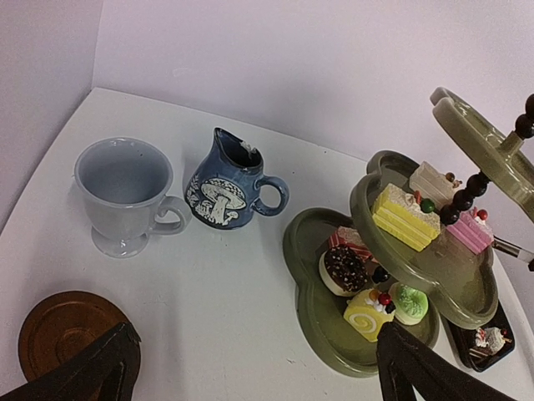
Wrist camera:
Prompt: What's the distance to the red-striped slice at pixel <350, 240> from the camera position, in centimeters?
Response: Around 37.5 cm.

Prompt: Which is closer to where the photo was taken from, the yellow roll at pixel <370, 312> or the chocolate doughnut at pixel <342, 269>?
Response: I'd say the yellow roll.

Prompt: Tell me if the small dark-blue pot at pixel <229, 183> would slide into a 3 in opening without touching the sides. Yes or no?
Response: no

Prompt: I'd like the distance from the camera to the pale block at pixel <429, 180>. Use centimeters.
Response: 31.2 cm from the camera.

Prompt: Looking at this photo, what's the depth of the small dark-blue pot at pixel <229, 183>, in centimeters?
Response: About 31.3 cm.

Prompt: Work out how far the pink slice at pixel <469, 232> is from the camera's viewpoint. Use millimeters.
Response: I'd say 282 mm.

